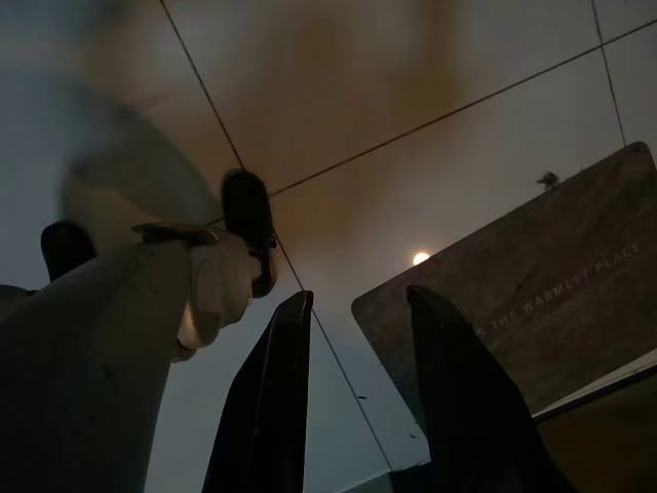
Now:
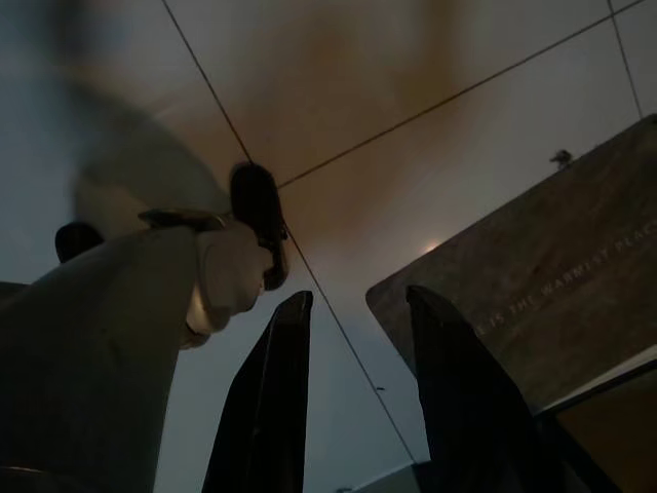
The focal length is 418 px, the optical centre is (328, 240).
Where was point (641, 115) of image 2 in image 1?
[625, 143]
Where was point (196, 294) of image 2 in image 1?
[188, 310]
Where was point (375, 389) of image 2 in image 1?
[356, 398]
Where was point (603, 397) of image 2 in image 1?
[576, 413]
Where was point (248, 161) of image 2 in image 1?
[241, 168]
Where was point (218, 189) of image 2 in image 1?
[209, 194]
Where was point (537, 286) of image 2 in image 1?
[519, 302]
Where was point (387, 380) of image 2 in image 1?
[369, 389]
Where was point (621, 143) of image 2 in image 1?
[605, 168]
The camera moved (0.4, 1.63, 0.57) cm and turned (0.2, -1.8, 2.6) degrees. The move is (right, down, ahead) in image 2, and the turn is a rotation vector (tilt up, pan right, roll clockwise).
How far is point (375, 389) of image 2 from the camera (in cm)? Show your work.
Match in image 1: (356, 398)
Lens distortion: small
Corrected for the turn = (356, 398) rotated by (-0.2, 1.8, -2.6) degrees = (376, 398)
Shift in y = 398 − 389 = 9 px, too small to triangulate
Estimated depth ≈ 66.8 cm
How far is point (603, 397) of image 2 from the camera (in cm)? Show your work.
Match in image 1: (576, 413)
Lens distortion: small
Corrected for the turn = (576, 413) rotated by (-0.2, 1.8, -2.6) degrees = (602, 406)
Shift in y = 406 − 397 = 9 px, too small to triangulate
Estimated depth ≈ 68.0 cm
